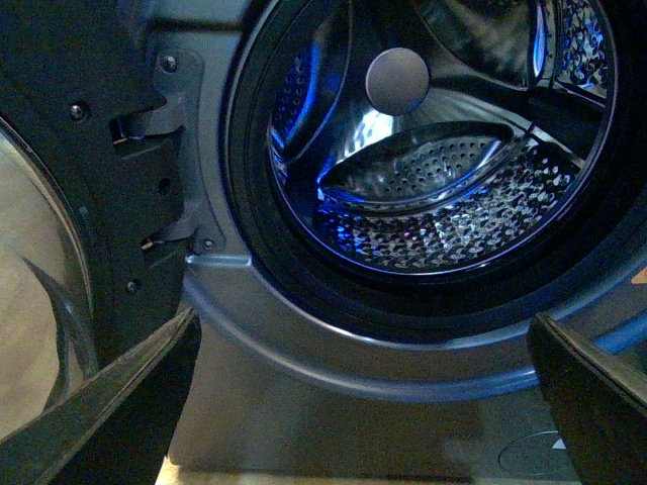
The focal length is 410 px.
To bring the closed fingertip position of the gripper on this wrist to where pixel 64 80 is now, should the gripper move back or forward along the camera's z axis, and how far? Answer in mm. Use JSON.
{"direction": "forward", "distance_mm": 97}

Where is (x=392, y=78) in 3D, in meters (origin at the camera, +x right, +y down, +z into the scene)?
(0.118, -0.288, 0.681)

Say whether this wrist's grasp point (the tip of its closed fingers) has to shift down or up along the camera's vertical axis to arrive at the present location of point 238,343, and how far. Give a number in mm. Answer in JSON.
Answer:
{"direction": "down", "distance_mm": 75}

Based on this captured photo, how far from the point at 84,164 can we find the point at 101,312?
9.5 cm

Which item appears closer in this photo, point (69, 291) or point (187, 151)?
point (69, 291)

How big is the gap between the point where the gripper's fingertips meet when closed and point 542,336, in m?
0.041

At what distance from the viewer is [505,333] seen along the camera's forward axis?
0.404 m

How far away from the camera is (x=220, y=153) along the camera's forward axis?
30.3 cm

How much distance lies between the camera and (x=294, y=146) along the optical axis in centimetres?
75.5

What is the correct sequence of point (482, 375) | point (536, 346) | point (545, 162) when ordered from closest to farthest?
point (536, 346), point (482, 375), point (545, 162)

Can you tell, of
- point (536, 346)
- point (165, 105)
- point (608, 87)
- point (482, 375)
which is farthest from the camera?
point (482, 375)

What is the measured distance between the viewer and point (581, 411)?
8.0cm

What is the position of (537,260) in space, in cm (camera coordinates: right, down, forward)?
(22.5, 1.2, 42.1)

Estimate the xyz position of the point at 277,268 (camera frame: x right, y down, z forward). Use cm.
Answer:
(-4.1, 1.8, 36.8)

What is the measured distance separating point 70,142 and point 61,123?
0.010 m

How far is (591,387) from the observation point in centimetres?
7.7

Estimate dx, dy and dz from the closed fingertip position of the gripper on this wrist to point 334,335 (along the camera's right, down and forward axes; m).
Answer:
(0.001, 0.069, 0.301)

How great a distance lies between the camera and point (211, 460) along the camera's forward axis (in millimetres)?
549

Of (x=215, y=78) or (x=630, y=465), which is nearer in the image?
(x=630, y=465)

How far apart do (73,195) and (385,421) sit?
407 millimetres

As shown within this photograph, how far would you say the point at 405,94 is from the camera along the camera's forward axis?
700mm

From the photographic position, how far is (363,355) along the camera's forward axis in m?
0.417

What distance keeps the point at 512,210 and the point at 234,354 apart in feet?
1.572

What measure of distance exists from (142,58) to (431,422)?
464mm

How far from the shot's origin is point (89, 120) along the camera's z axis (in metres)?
0.216

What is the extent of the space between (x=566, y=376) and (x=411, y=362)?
1.157 ft

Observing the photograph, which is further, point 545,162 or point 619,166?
point 545,162
